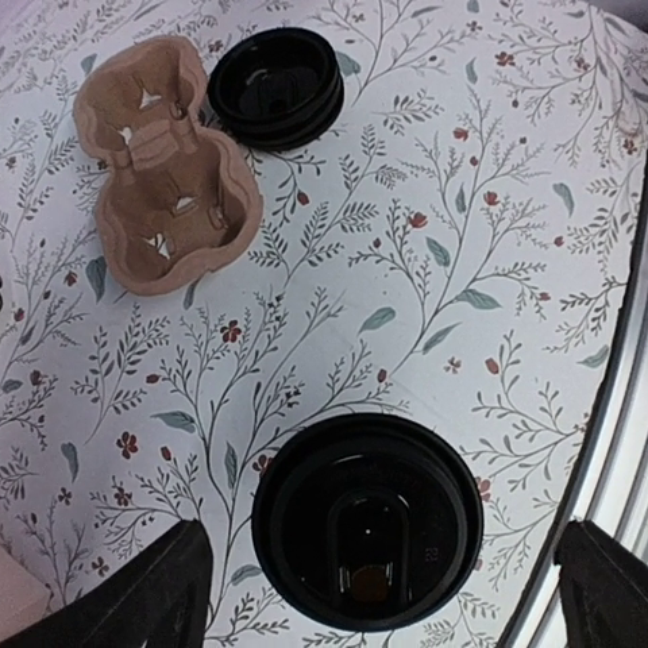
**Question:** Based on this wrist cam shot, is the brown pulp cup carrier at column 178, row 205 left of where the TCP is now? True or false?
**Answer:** true

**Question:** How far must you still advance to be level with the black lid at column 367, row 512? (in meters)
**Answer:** 0.043

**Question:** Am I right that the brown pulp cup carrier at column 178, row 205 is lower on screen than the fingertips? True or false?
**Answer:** false

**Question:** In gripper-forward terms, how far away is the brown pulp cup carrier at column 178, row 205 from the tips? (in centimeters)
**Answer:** 24.1

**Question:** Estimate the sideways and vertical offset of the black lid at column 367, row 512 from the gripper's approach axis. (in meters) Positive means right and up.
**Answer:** [-0.006, -0.037]

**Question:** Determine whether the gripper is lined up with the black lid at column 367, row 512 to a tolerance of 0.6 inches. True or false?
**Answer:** false

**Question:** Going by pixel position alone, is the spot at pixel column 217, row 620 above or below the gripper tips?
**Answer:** below

